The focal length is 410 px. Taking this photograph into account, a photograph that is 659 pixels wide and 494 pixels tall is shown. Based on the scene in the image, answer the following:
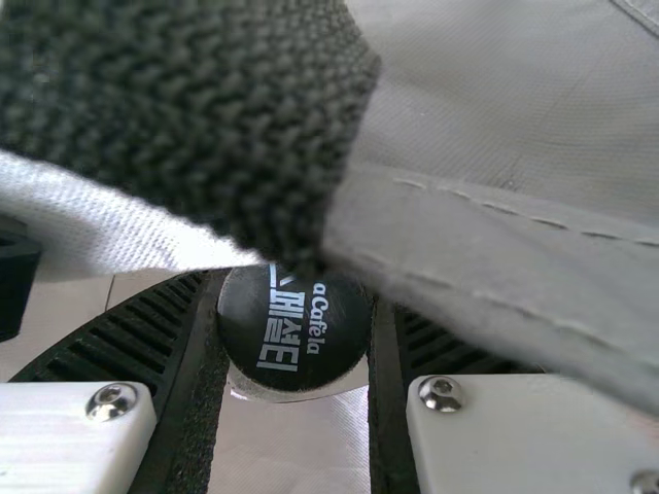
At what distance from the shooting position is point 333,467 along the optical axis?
184mm

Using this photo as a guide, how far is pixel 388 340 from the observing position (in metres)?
0.083

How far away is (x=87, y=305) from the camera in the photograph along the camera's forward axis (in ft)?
0.670

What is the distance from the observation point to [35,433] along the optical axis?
58 millimetres

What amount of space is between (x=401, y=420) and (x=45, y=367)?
6.5 centimetres

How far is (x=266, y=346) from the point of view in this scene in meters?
0.098

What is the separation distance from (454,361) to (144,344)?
62mm

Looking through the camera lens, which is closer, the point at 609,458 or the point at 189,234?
the point at 609,458

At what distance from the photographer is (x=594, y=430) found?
5.8cm

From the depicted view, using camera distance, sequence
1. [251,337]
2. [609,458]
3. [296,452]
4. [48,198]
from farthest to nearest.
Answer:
1. [296,452]
2. [251,337]
3. [48,198]
4. [609,458]

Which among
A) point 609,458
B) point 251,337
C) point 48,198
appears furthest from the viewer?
point 251,337

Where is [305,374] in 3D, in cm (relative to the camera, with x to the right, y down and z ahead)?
(-0.6, 3.2, 10.0)

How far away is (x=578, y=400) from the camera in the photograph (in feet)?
0.207

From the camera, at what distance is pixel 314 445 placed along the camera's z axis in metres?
0.187

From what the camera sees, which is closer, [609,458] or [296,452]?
[609,458]

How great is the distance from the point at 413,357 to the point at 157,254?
0.059m

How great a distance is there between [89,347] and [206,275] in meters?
0.033

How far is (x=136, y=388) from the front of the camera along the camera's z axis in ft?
0.214

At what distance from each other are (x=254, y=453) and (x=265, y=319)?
11.3 centimetres

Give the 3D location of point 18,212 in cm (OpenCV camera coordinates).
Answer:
(-5.9, -0.6, 7.6)

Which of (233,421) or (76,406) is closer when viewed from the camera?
(76,406)

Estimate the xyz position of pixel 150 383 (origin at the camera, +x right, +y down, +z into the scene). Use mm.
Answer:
(-33, 25, 73)

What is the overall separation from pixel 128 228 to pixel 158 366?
2.9 centimetres
